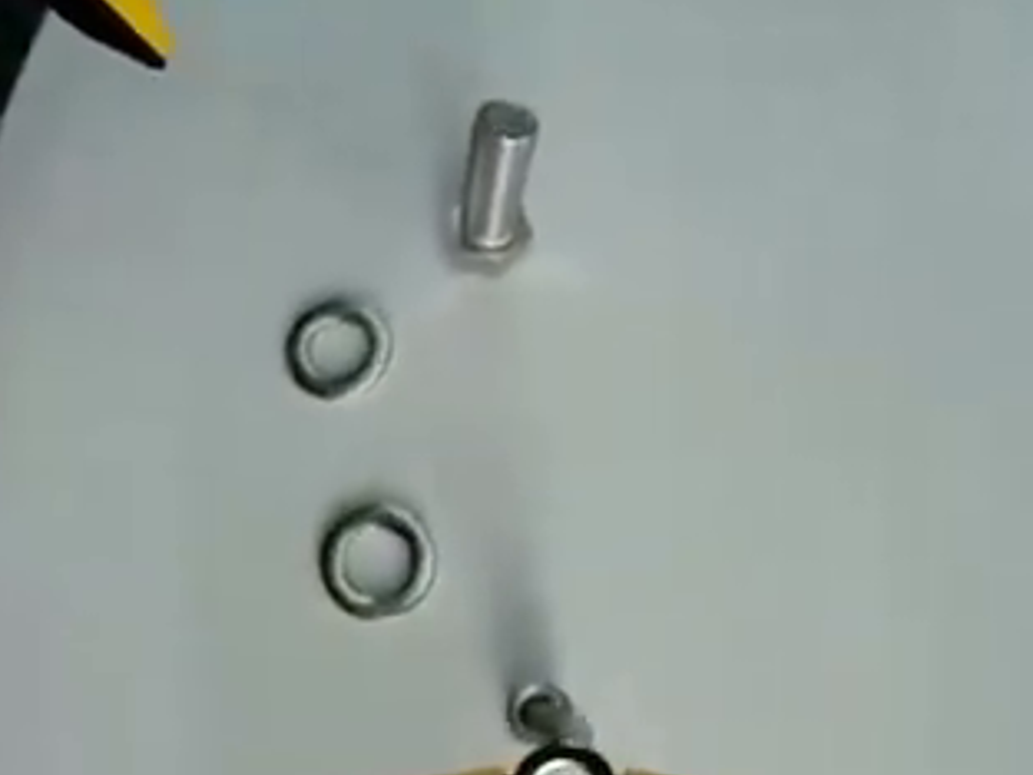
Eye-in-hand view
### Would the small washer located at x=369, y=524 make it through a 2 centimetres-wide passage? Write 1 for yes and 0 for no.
0

